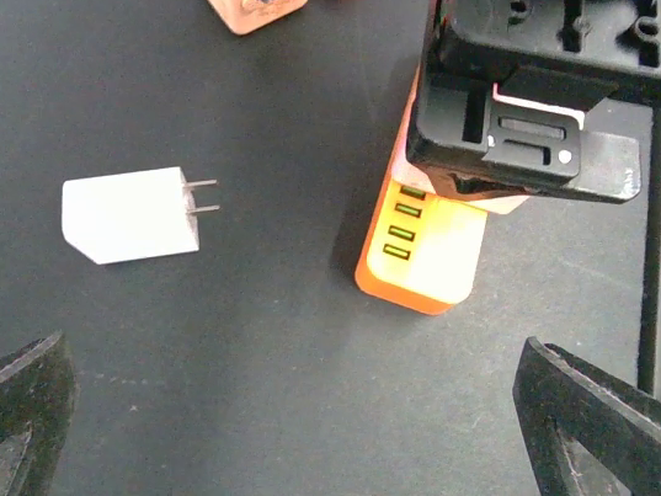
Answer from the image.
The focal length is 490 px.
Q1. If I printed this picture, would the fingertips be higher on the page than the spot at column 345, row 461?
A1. Yes.

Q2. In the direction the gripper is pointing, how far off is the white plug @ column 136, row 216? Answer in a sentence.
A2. The forward distance from the fingertips along the tool axis to the white plug @ column 136, row 216 is 11.0 cm.

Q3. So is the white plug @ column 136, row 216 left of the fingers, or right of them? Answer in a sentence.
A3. Aligning the TCP with the white plug @ column 136, row 216 requires a shift to the left.

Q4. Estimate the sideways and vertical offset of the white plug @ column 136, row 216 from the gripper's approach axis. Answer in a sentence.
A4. The in-plane displacement from the gripper axis to the white plug @ column 136, row 216 amounts to 7.0 cm to the left and 2.2 cm down.

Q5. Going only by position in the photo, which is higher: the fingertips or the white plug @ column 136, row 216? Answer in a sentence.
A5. The white plug @ column 136, row 216 is higher in the photo.

